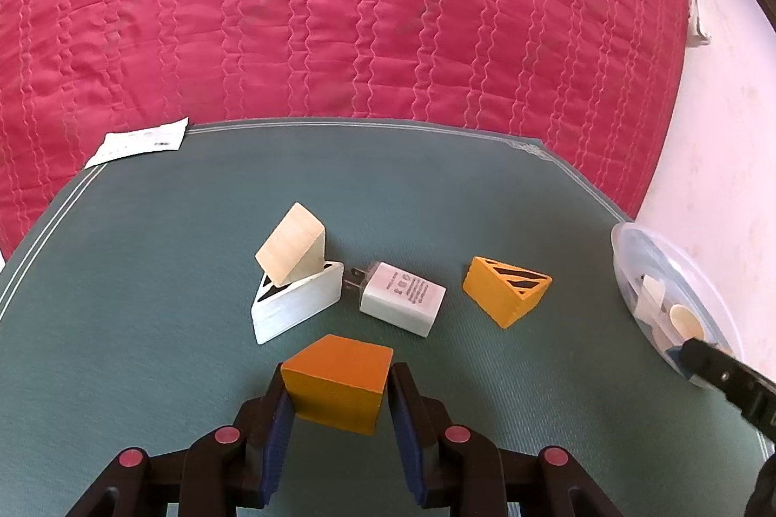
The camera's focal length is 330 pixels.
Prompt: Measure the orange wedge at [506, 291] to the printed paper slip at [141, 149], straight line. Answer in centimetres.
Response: About 45 centimetres.

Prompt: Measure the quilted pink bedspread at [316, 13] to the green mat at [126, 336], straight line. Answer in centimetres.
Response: About 48 centimetres.

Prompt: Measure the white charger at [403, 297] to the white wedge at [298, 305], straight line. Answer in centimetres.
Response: About 6 centimetres.

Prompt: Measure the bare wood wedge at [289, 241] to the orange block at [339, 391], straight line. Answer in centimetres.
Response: About 9 centimetres.

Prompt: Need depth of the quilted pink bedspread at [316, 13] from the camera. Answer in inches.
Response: The camera is 14 inches from the quilted pink bedspread at [316, 13].

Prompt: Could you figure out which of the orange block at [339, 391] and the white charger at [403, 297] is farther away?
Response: The white charger is farther.

